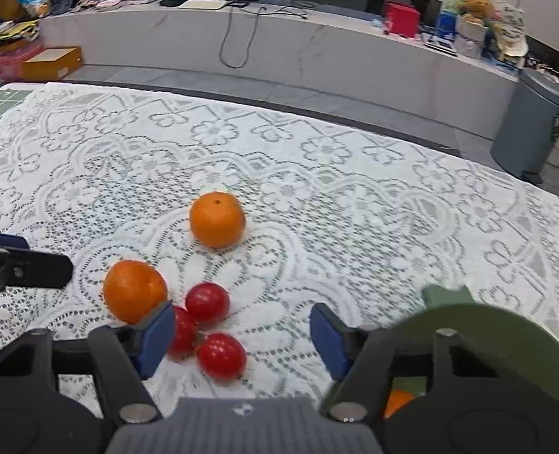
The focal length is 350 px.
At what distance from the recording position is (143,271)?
229 mm

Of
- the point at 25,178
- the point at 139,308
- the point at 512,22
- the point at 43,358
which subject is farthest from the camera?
the point at 512,22

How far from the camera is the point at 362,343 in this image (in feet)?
0.306

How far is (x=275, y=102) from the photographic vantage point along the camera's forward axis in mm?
1354

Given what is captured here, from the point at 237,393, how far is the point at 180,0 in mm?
1687

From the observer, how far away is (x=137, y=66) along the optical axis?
5.044 ft

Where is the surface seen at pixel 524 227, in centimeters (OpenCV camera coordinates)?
(29.8, 0.1, 35.9)

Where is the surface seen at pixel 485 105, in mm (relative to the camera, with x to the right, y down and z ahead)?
(875, -501, 1264)

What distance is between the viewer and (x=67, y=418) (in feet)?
0.150

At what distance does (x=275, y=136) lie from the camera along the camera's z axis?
42.6 centimetres

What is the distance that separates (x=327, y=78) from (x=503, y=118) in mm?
763

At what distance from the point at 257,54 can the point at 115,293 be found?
1.398 m

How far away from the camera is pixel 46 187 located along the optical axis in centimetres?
33.0

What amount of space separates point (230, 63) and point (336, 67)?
0.460 meters

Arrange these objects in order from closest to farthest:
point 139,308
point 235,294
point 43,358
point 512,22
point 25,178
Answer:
1. point 43,358
2. point 139,308
3. point 235,294
4. point 25,178
5. point 512,22

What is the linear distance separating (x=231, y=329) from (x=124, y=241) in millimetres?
126

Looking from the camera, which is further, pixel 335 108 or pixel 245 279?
pixel 335 108

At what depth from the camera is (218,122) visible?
440mm

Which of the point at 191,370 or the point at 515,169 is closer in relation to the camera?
the point at 191,370

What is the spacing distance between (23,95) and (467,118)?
1539 millimetres

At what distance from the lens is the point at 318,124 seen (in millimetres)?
456

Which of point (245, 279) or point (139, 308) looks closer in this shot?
point (139, 308)

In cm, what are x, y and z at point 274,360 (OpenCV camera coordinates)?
(-0.2, 9.1, 23.4)
